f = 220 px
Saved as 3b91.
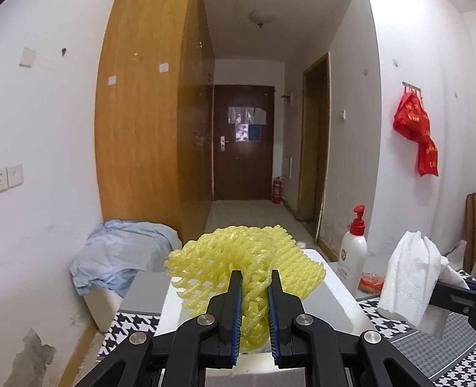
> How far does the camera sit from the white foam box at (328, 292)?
19 cm
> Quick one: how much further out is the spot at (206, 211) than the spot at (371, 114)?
151 cm
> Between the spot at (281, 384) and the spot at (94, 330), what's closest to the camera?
the spot at (281, 384)
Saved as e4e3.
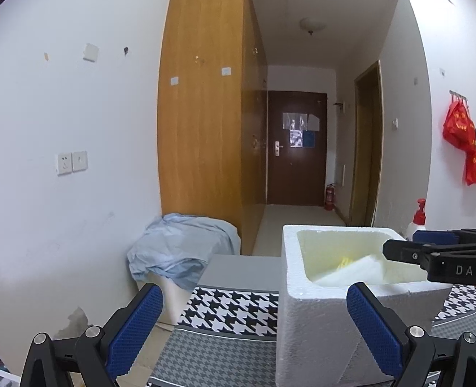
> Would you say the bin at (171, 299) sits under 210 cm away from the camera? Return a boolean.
true
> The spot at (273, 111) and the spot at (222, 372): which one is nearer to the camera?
the spot at (222, 372)
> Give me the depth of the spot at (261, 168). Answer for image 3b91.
388 cm
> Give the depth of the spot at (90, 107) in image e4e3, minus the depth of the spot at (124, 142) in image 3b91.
-43 cm
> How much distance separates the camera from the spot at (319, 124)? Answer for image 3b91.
257 cm
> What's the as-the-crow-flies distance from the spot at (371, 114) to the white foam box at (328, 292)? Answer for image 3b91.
149 cm
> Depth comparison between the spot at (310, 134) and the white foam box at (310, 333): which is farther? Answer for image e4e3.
the spot at (310, 134)
